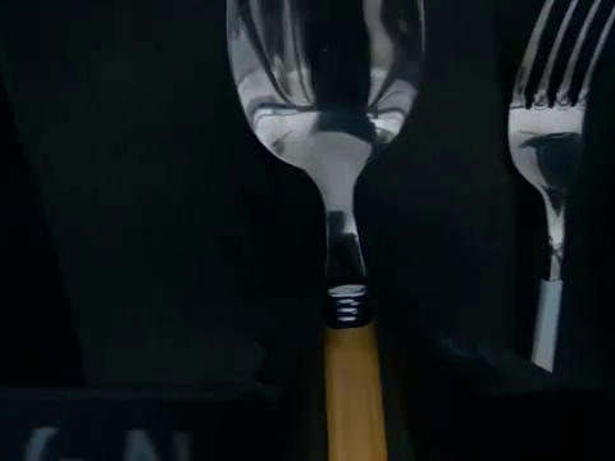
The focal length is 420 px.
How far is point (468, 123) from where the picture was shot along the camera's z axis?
9.8cm

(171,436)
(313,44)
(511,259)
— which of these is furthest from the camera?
(511,259)

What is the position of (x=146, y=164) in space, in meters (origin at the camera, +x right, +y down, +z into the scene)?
(-0.037, -0.015, 0.096)

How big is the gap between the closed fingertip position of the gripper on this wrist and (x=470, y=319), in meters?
0.032

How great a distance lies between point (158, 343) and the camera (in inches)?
4.18

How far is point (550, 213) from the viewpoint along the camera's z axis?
0.352 ft

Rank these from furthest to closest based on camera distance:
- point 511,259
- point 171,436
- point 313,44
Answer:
point 511,259
point 313,44
point 171,436

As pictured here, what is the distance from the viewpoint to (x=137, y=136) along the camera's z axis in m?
0.094

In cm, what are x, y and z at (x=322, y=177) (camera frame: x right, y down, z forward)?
(0.3, -1.2, 9.1)

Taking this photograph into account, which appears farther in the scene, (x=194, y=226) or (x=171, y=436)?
(x=194, y=226)

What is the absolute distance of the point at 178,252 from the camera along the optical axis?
101 millimetres

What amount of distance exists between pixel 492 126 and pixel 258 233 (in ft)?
0.204

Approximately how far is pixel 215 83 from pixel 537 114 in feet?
0.253

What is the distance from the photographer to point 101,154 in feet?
0.309

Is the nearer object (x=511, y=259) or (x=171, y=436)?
(x=171, y=436)

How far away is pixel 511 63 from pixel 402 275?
0.191 feet

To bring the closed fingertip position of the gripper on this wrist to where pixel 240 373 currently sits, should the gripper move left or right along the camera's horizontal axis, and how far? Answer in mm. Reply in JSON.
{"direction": "left", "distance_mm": 31}

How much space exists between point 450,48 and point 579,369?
10.0 cm

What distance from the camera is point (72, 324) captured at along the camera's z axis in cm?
10.3

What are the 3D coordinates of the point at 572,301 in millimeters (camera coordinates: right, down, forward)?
(75, 20, 115)

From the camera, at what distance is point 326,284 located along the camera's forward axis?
0.102 m

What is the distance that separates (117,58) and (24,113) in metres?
0.023

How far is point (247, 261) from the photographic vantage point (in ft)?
0.339

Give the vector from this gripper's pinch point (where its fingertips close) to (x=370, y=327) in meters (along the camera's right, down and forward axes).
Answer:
(-0.001, -0.001, -0.028)

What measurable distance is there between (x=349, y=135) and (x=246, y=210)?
0.031 metres
